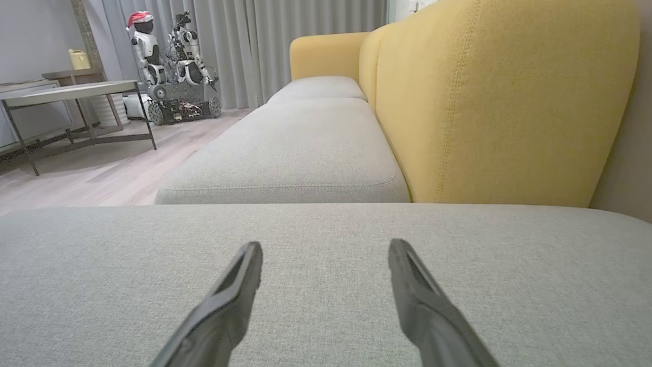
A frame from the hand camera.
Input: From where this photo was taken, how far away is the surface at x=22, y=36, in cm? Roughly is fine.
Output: approx. 252 centimeters
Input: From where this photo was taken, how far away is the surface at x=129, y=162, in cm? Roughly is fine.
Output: approx. 205 centimeters
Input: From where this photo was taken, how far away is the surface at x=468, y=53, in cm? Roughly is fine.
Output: approx. 52 centimeters
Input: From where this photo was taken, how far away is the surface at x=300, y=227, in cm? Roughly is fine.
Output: approx. 39 centimeters
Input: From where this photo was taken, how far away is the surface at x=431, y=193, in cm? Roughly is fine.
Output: approx. 62 centimeters
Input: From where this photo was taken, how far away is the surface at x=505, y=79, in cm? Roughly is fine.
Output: approx. 51 centimeters
